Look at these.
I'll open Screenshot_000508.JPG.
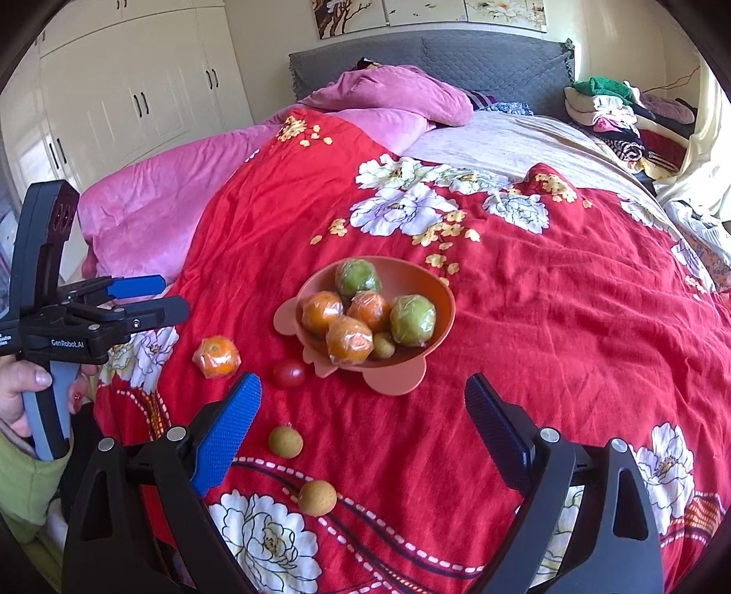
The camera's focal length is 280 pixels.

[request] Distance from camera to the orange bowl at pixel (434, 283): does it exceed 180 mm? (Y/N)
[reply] Y
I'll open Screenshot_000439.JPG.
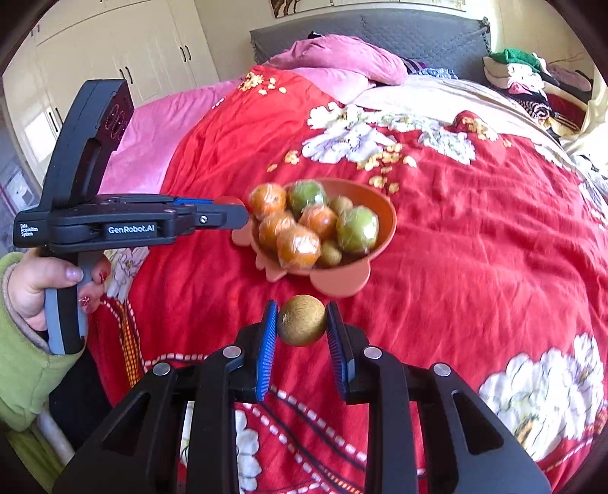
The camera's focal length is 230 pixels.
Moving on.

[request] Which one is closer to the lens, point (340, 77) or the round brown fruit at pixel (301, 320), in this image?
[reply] The round brown fruit at pixel (301, 320)
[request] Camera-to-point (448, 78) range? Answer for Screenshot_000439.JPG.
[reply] Approx. 1011 mm
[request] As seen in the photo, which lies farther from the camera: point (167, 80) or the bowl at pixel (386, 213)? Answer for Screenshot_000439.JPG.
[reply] Point (167, 80)
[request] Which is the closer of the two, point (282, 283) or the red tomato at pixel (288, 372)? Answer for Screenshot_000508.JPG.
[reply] The red tomato at pixel (288, 372)
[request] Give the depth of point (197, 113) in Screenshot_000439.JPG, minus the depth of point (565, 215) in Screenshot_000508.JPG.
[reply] 72 mm
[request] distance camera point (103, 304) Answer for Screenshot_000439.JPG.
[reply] Approx. 227 mm
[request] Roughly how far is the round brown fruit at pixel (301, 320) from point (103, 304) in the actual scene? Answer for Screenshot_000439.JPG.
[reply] Approx. 297 mm
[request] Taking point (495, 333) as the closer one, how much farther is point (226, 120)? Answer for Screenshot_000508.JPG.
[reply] Approx. 1864 mm
